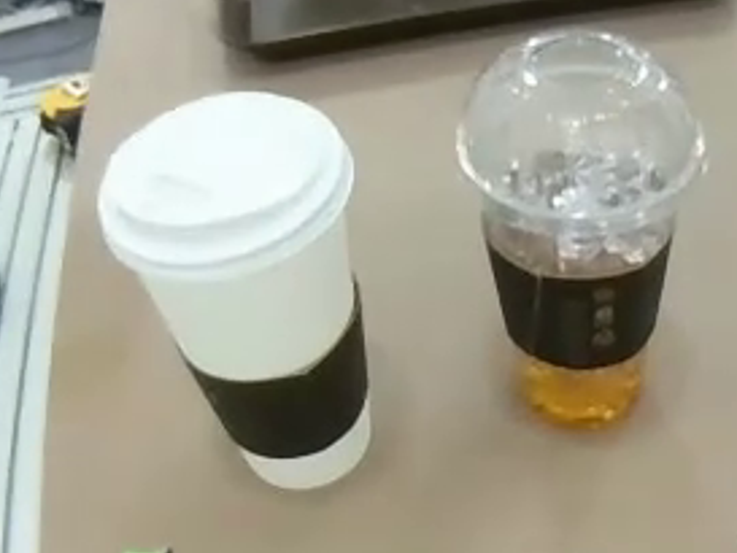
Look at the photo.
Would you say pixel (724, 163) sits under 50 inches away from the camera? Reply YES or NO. YES
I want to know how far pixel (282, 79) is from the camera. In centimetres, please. Approximately 65.9 centimetres.
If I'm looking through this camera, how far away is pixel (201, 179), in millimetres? Its depth is about 327 millimetres.
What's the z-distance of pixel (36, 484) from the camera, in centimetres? Looks like 63.4 centimetres.
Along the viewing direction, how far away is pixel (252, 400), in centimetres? Its depth is about 37.7 centimetres.
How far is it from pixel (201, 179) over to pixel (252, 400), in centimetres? approx 9.5 centimetres
